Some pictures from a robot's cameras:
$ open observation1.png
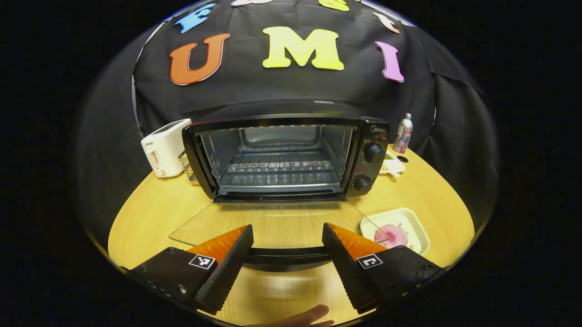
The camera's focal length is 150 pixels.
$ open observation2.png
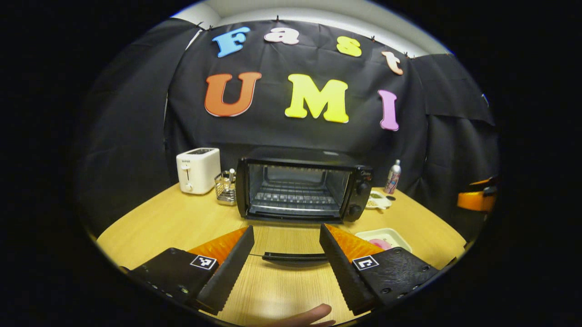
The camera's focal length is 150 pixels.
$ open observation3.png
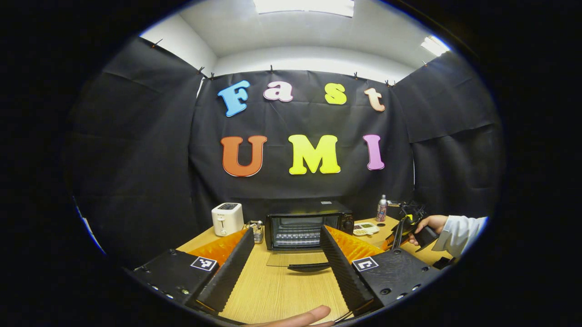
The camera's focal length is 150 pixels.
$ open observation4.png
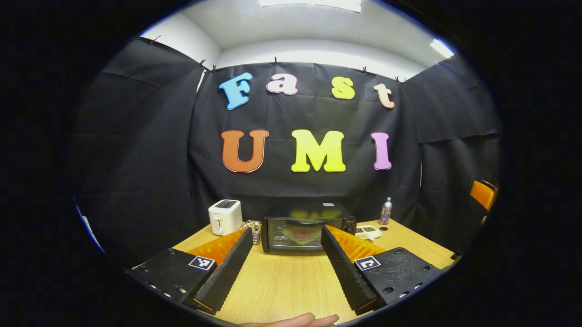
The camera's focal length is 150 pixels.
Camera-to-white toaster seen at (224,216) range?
21.3 inches

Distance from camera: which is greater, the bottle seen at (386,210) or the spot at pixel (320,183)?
the spot at pixel (320,183)

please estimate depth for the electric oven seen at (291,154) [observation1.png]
14.7 inches

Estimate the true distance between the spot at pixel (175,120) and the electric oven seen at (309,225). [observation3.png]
41.5 inches

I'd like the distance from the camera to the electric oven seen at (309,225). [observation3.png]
26.0 inches

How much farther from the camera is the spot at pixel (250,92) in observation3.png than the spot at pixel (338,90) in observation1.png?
17.2 inches

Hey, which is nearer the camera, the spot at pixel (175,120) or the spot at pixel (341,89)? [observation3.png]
the spot at pixel (175,120)

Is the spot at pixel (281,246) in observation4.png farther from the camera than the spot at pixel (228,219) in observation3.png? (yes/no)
no

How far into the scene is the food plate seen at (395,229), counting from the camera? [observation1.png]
8.0 inches

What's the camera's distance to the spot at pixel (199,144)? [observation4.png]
32.0 inches

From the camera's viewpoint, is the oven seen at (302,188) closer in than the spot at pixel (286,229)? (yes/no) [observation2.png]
no

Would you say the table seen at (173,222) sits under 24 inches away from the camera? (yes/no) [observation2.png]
yes

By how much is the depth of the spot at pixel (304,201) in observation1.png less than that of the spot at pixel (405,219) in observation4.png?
17.2 inches

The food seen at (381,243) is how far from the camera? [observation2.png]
10.3 inches

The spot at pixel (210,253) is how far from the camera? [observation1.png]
3.1 inches

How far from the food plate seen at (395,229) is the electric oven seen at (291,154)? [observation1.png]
12.6 inches

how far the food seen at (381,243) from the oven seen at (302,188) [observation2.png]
13.2 inches

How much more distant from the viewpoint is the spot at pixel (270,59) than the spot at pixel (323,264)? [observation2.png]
14.2 inches

